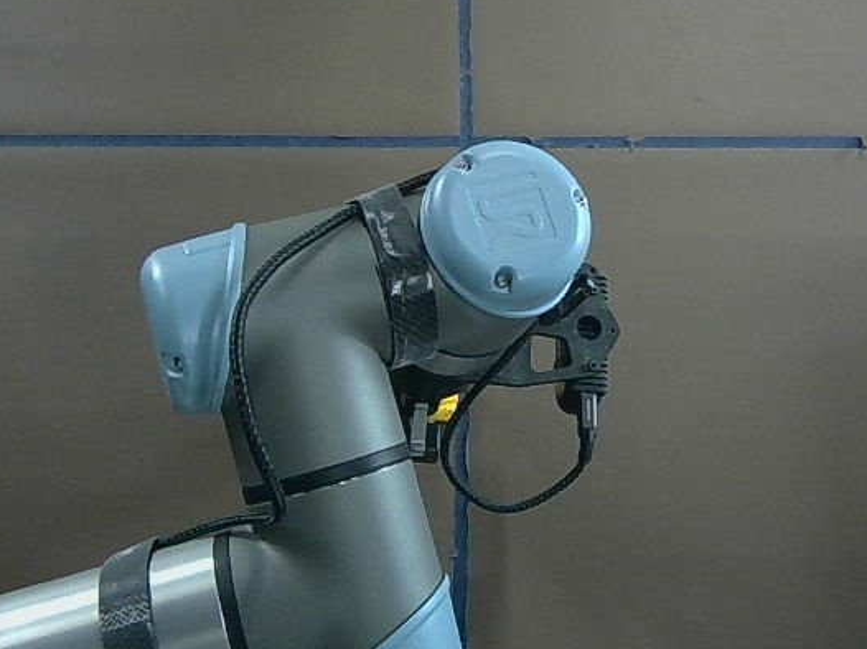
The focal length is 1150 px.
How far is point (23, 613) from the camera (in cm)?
47.3
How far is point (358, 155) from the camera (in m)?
0.893
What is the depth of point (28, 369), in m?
0.827
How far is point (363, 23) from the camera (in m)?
0.934
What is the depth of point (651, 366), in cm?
83.6
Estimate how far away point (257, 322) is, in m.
0.478
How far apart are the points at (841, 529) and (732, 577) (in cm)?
8.3
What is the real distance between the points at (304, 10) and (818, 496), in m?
0.549
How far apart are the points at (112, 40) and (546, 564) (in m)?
0.537
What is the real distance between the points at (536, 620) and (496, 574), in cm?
4.0
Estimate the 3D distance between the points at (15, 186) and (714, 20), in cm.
56.6
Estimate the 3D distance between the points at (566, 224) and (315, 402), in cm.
13.1
